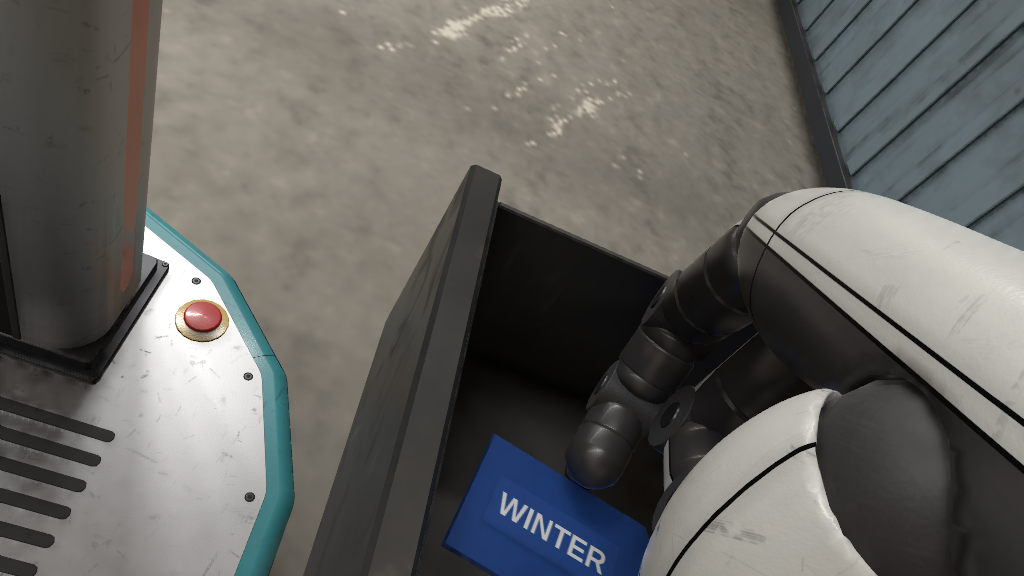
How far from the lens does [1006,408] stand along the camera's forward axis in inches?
3.17

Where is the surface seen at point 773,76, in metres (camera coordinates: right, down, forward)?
(0.867, -0.701, 2.312)

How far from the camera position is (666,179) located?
166.1cm

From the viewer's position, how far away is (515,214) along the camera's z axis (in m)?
0.251

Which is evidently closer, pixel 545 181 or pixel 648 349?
pixel 648 349

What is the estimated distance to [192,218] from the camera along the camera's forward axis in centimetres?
103.7

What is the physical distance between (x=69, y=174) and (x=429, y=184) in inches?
34.71

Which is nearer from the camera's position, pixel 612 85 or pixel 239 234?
pixel 239 234

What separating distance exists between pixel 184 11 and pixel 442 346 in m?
1.349

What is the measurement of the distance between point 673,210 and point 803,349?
152.0 cm

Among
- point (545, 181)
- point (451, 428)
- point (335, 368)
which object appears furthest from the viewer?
point (545, 181)

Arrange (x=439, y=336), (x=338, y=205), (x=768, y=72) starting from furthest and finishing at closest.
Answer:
1. (x=768, y=72)
2. (x=338, y=205)
3. (x=439, y=336)

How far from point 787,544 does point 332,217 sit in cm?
112.0

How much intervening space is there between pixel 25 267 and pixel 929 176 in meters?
1.738

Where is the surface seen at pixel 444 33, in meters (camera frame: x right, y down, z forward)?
(-0.156, -0.589, 1.616)

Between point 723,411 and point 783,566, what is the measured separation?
0.350 ft

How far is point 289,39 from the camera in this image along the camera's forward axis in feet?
4.487

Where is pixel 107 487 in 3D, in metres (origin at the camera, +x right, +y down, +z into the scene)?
(-0.320, 0.158, 0.552)

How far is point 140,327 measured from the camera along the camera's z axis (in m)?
0.637

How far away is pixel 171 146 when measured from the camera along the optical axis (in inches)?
43.17

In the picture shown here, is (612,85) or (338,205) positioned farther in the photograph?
(612,85)

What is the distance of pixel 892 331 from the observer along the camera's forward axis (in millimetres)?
102

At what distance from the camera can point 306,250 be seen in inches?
42.98
